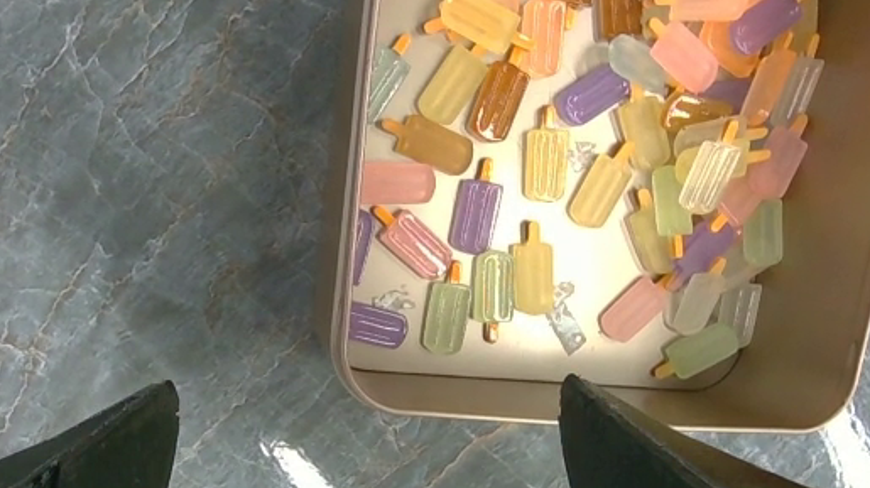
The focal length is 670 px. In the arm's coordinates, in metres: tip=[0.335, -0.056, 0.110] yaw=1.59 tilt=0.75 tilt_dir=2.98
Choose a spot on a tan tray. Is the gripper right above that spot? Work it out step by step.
Tan tray: pixel (798, 370)
Where the gripper would land: (345, 356)
Error right in the image ≈ 0.178 m
Error up in the image ≈ -0.019 m
Image right, in the arm's axes = (cos(yaw), sin(yaw)) = (cos(1.59), sin(1.59)) = (-0.019, 1.000)
Image up, in the arm's axes = (-sin(yaw), cos(yaw)) = (-1.000, -0.019)
Move = error right × image right + error up × image up = 0.178 × (-0.019, 1.000) + (-0.019) × (-1.000, -0.019) = (0.016, 0.178) m
Goal = tip + move = (0.335, -0.056) + (0.016, 0.178) = (0.351, 0.122) m
Length of the move = √(0.016² + 0.178²) = 0.179 m
Lined up (within 0.02 m)? 0.179 ≥ 0.02, so no
